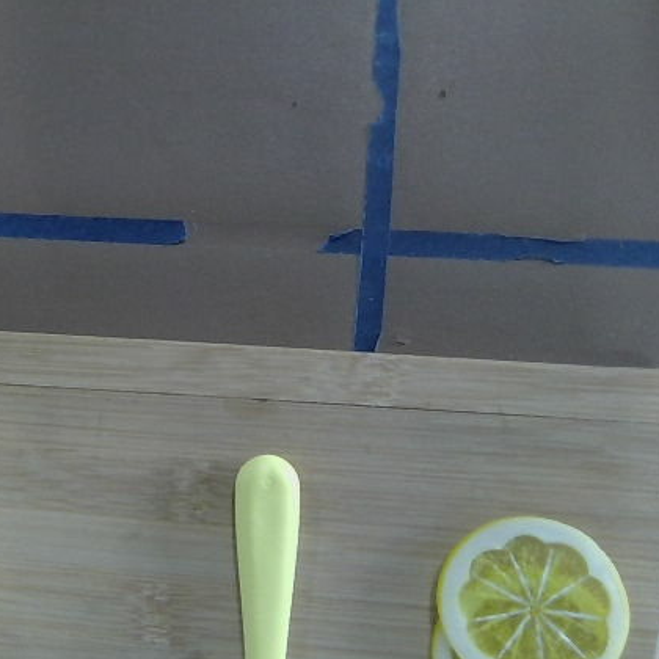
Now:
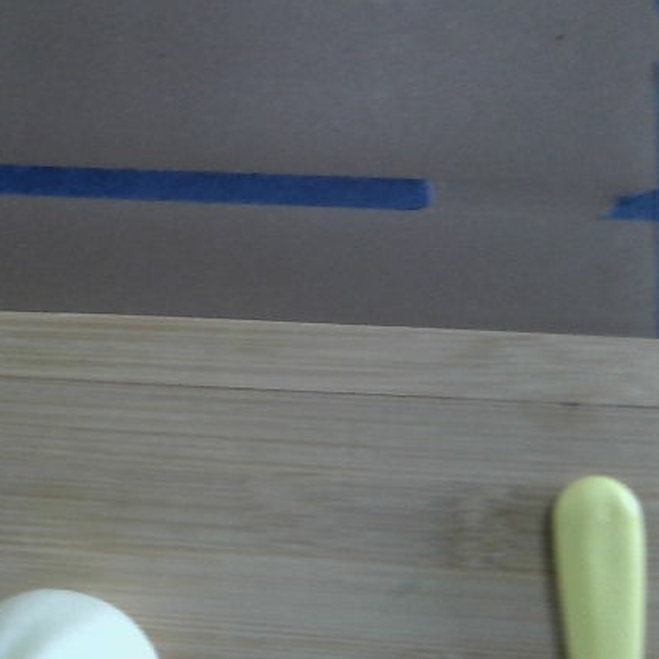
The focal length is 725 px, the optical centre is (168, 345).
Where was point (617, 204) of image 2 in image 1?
[329, 241]
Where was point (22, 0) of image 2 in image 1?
out of view
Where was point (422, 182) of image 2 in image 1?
[181, 223]
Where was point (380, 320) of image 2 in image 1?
[142, 332]
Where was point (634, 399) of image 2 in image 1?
[310, 397]
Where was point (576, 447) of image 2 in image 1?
[263, 433]
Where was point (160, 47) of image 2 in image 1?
out of view
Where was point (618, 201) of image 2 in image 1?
[330, 238]
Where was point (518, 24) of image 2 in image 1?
[258, 95]
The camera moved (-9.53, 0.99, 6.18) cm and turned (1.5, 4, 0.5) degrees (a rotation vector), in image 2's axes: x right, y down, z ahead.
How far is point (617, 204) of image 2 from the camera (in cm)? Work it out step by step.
Match in image 1: (329, 241)
Lens distortion: small
Corrected for the turn = (329, 241) rotated by (-1.5, -4, -0.5) degrees = (275, 260)
Disparity in x = 275 - 617 = -342 px
Pixels from centre = 275 - 168 = 107 px
Depth = (focal length · move right - pixels from centre · move ahead) / disparity = (725 · (-9.53) - 107 · 6.18) / (-342) = (-6909.25 - 661.26) / (-342) = -7570.51 / (-342) = 22.1 cm
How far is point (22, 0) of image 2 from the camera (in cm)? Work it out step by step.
Match in image 1: out of view, so can't triangulate
Depth by eye ≈ 24.3 cm
